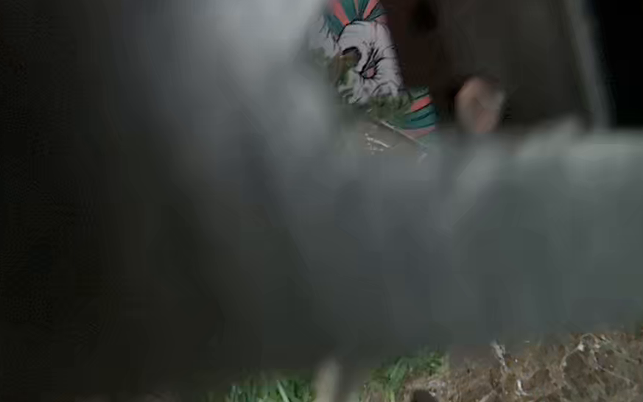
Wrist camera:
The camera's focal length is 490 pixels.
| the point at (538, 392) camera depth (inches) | 22.2 |
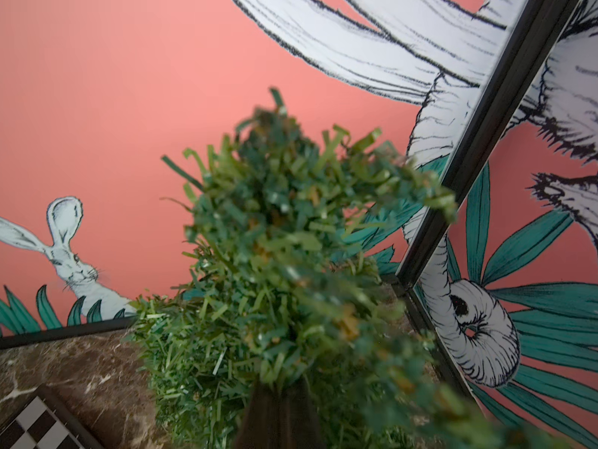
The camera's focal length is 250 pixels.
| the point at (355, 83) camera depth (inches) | 13.0 |
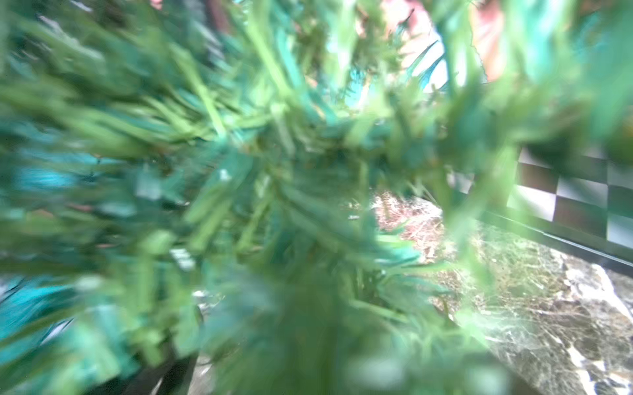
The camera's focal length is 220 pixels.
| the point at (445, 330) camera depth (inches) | 3.1 |
